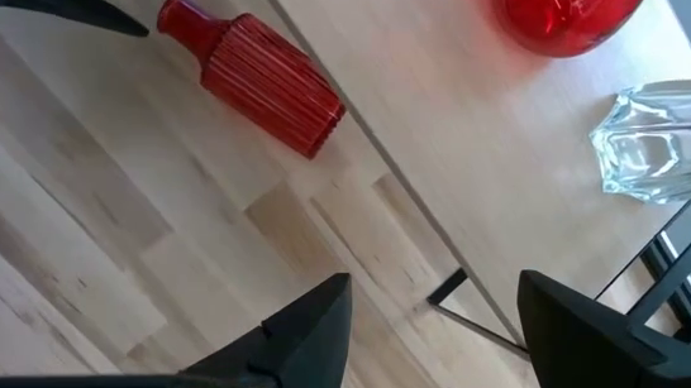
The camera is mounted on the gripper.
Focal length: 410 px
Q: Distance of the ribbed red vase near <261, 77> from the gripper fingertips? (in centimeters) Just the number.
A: 21.0
